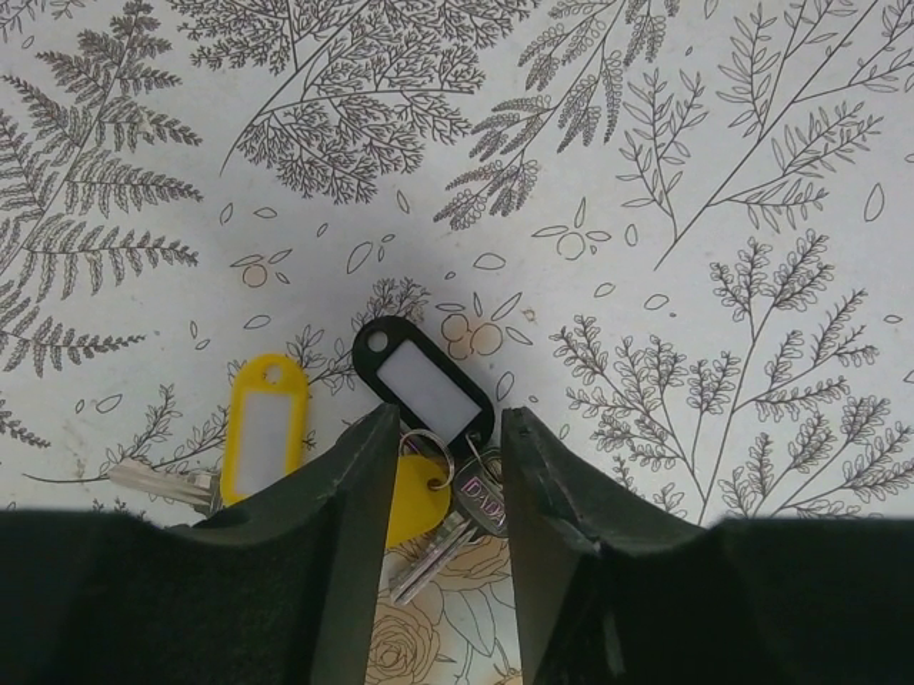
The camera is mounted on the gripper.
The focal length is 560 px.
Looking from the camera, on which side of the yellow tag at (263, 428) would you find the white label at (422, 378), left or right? right
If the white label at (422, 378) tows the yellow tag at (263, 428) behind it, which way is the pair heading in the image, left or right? right
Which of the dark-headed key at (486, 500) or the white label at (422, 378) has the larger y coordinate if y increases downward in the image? the dark-headed key
